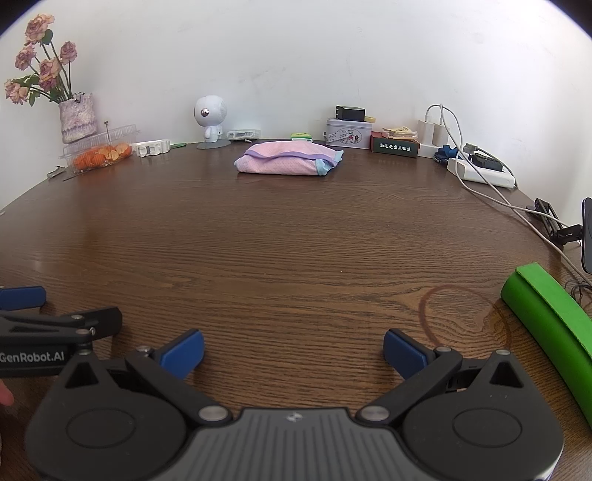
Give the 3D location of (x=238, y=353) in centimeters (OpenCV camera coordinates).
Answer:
(-3.3, 5.0, 15.3)

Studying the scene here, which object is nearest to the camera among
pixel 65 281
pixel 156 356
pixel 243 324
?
pixel 156 356

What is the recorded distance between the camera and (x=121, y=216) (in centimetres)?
30.9

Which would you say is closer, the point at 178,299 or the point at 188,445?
the point at 188,445

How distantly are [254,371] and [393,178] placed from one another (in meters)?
0.377

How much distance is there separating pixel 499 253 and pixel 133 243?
0.391m

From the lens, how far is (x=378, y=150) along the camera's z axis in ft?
1.811

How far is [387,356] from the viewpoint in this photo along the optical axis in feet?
0.460

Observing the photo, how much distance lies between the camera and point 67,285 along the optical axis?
19.7 centimetres

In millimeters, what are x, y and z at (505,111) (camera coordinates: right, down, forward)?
(575, -426, 493)

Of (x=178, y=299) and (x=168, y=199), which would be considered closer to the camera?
(x=178, y=299)

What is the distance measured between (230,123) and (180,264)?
1.913ft

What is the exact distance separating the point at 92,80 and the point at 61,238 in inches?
29.72

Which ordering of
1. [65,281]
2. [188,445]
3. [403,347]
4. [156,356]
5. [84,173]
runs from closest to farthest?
[188,445]
[156,356]
[403,347]
[65,281]
[84,173]

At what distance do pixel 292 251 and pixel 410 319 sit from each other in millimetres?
114

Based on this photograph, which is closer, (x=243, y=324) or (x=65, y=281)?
(x=243, y=324)

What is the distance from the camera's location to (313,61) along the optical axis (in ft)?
1.754

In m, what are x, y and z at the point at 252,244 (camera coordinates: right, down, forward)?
(-0.038, -0.021, 0.245)

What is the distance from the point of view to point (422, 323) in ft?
0.556

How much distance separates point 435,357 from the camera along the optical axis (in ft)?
0.286

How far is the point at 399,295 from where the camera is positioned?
0.632 ft

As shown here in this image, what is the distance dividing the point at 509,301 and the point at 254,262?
21.6cm

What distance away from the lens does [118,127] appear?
0.672 m
